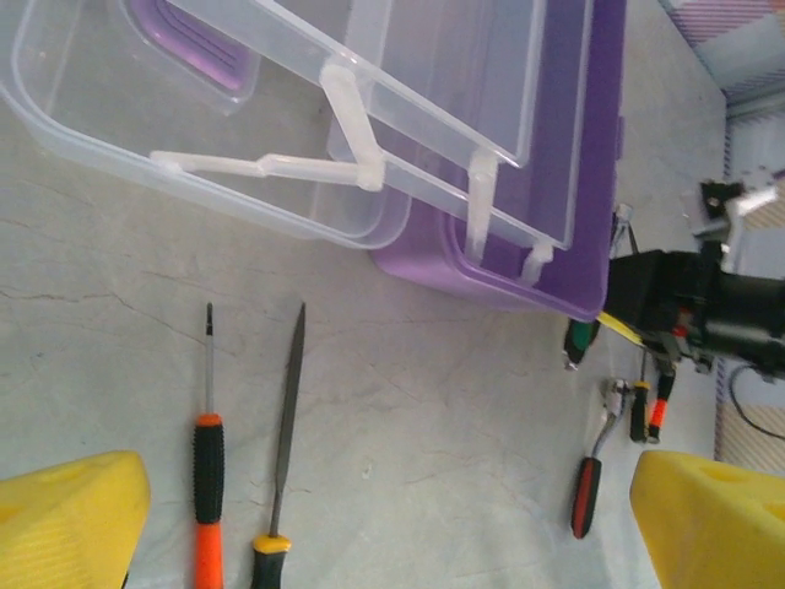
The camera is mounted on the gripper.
<question>To be horizontally centred in the wrist-camera photo, does the orange-handled screwdriver near <206, 473> need to move right or left?</question>
<answer>Right</answer>
<question>would sliding the gripper to the right take it further from the lid near <245, 135>?</question>
<answer>Yes</answer>
<question>Assess: does a 80 mm forward motion of the gripper leave the fingertips short of the lid near <245, 135>?</question>
<answer>Yes</answer>
<question>In the displayed image, does the lid near <245, 135> lie down or up relative to the orange-handled screwdriver near <206, 473>?</question>
<answer>Up</answer>
